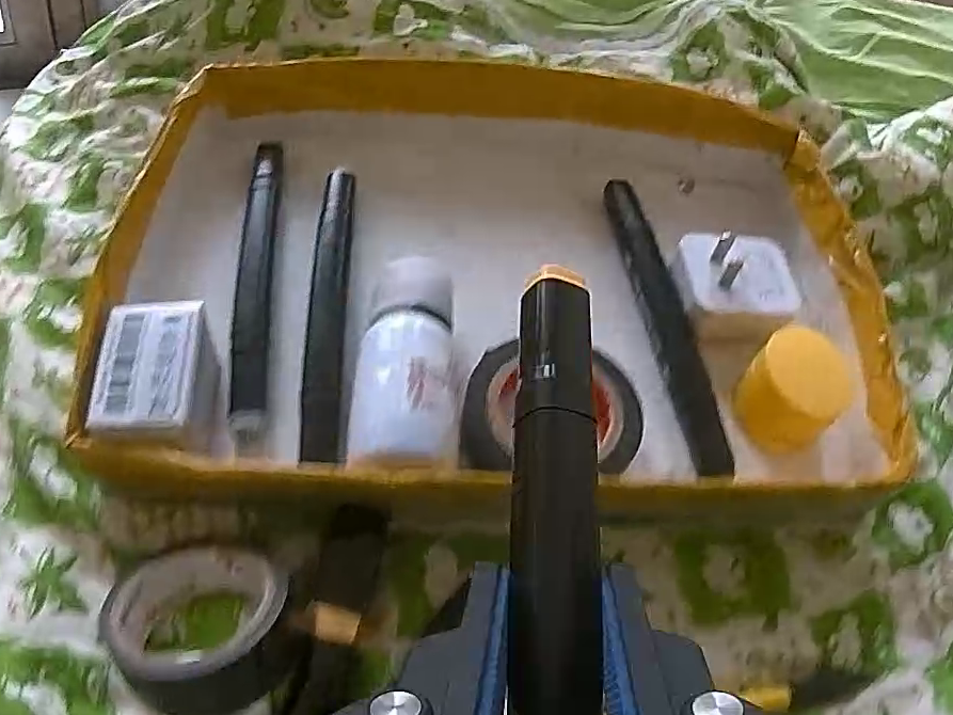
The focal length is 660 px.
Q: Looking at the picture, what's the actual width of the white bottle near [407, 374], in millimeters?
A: Probably around 30 millimeters.
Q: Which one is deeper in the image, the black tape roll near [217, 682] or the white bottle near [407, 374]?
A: It would be the white bottle.
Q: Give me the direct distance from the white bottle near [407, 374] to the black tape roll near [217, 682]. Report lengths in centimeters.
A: Around 10.5 centimeters, point to point.
